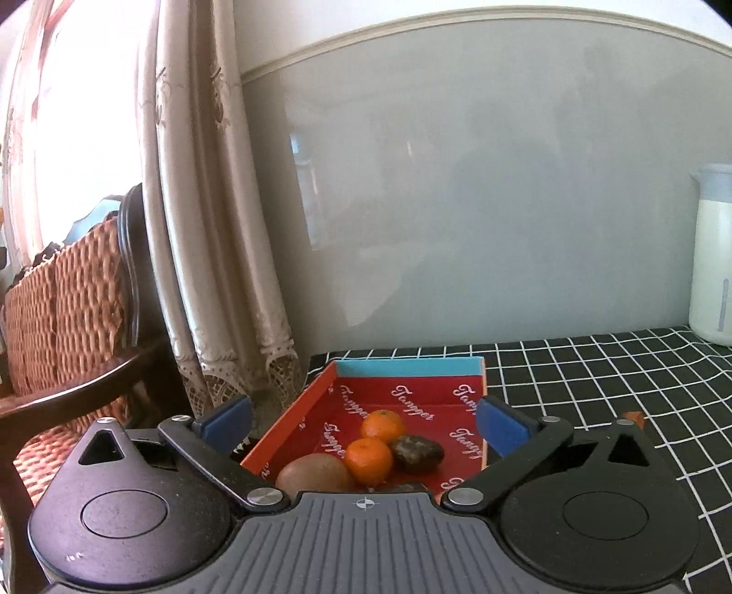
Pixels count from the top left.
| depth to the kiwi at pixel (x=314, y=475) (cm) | 23 |
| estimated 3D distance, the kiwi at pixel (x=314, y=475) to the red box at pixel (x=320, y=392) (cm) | 13 |
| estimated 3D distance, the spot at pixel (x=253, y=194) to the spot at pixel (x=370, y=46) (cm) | 33 |
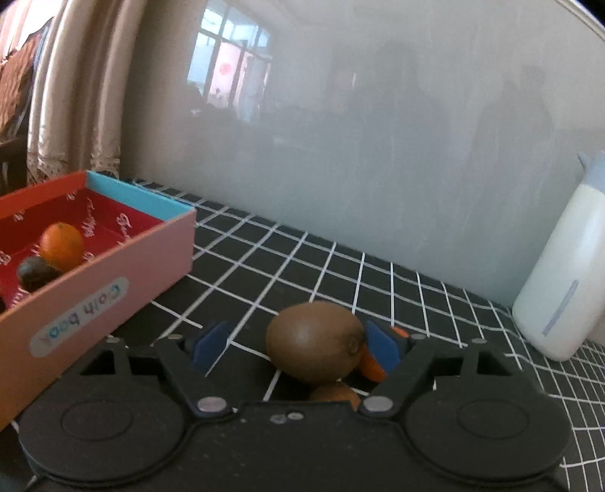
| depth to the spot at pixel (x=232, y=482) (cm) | 3 |
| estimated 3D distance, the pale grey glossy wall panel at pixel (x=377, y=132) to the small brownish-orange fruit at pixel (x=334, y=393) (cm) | 32 |
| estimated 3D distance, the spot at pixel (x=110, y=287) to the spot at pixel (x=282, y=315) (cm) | 11 |
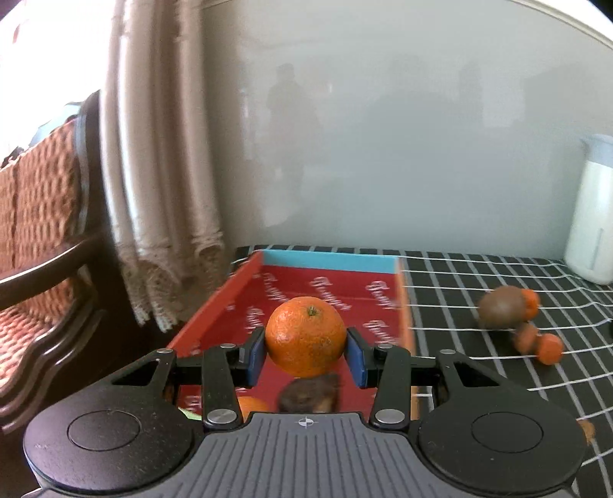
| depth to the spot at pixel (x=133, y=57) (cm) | 32 |
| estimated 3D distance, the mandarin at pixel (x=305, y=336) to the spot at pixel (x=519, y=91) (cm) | 57 |
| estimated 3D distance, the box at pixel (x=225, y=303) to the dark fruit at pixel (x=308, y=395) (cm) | 13 |
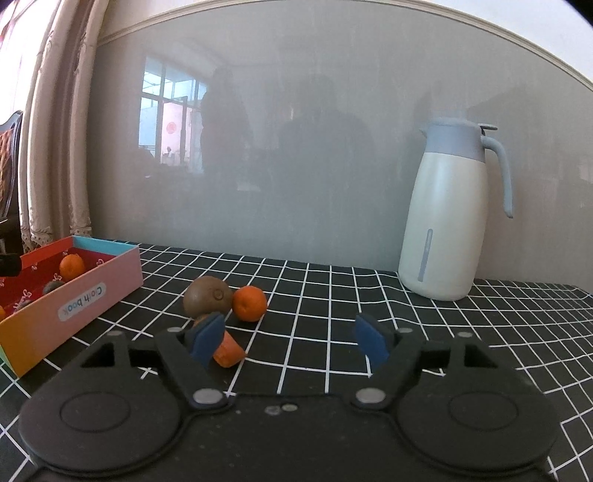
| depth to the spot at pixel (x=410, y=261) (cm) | 39 |
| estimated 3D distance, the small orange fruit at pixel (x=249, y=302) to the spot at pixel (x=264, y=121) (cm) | 34 |
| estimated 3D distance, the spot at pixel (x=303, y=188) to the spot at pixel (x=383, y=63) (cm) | 29 |
